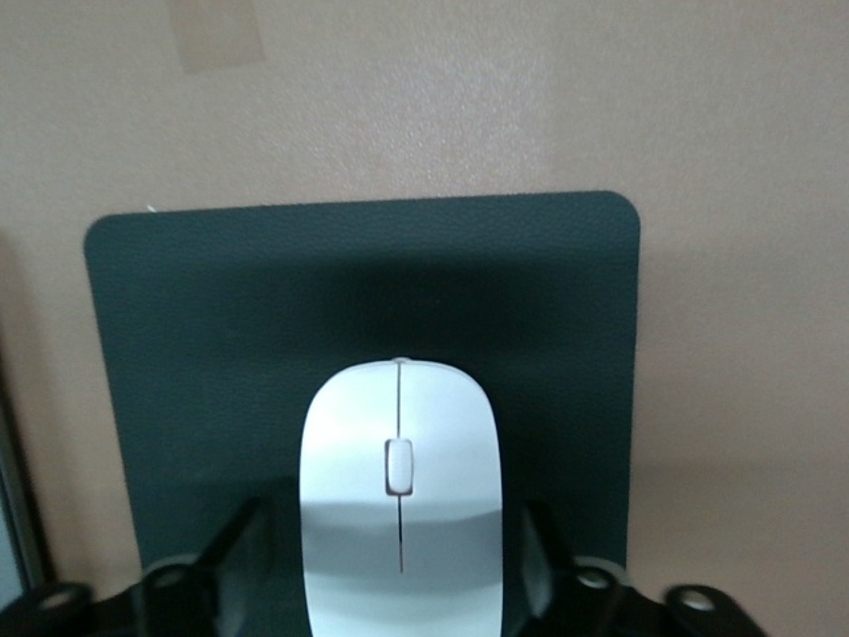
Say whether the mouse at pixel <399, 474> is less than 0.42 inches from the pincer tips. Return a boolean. false
